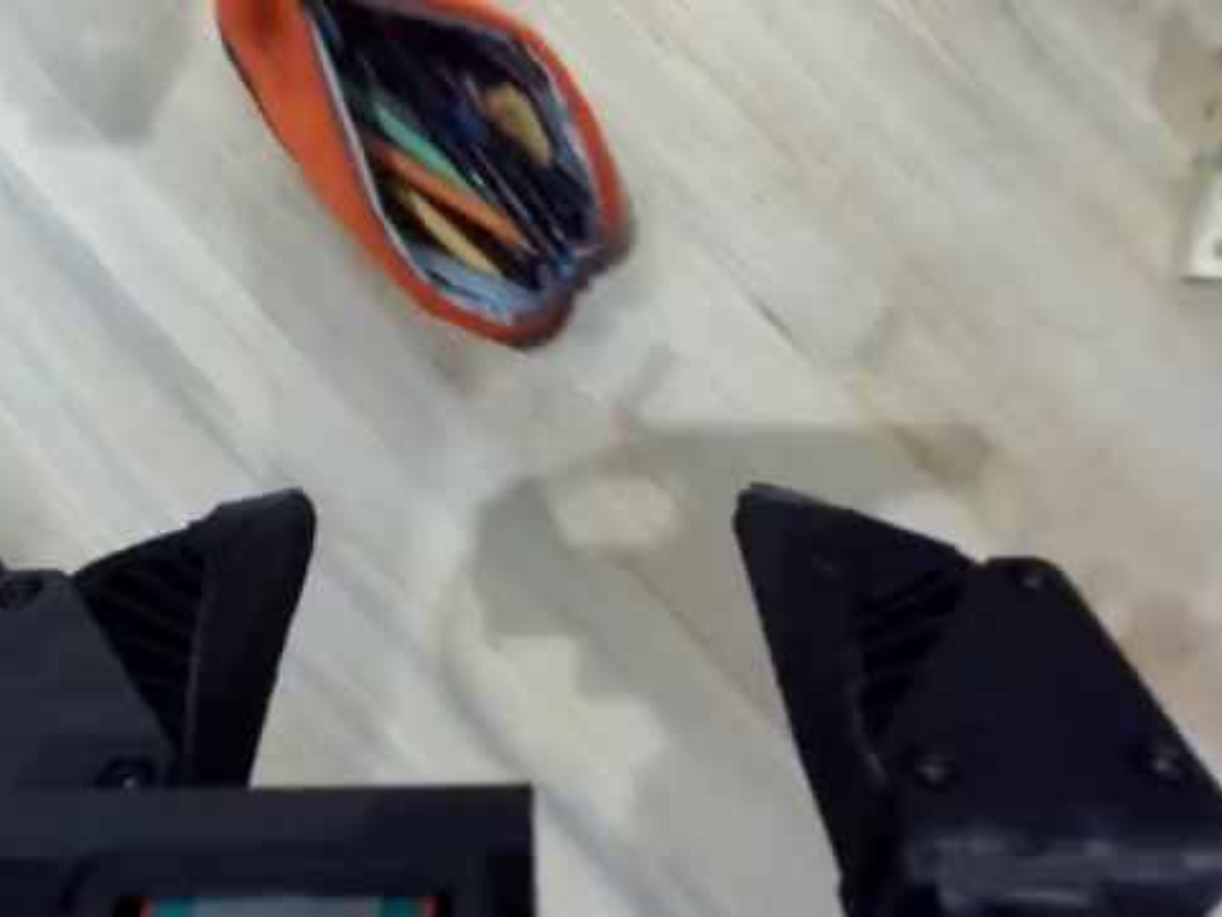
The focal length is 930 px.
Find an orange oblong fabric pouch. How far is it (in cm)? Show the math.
Pixel: (418, 98)
Edge pixels: (332, 207), (543, 43)
Apparent size = √((543 - 332)² + (207 - 43)²) = 267 px
True size ≈ 11.1 cm
Depth = focal length × true size / apparent size = 930 × 11.1 / 267 = 38.7 cm
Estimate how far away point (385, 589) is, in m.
0.472
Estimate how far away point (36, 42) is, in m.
0.485
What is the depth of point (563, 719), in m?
0.462
